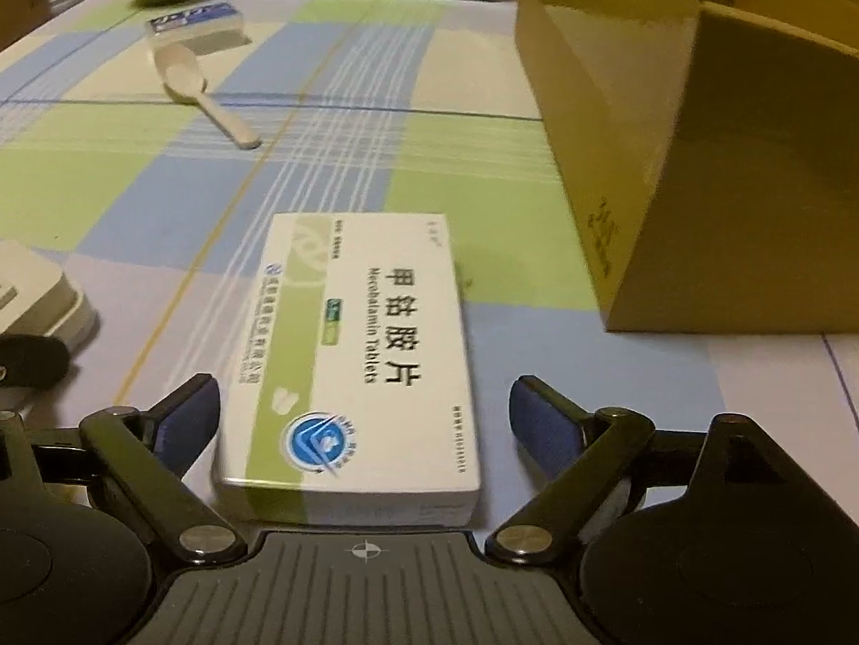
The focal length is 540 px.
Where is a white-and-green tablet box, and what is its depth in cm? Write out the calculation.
Location: (360, 354)
Endpoints: (229, 367), (468, 370)
Size in pixels = √((468 − 229)² + (370 − 367)²) = 239 px
True size ≈ 6.4 cm
Depth = focal length × true size ÷ size in pixels = 540 × 6.4 ÷ 239 = 14.5 cm
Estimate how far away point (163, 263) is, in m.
0.238
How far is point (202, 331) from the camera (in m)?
0.207
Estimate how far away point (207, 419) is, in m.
0.123
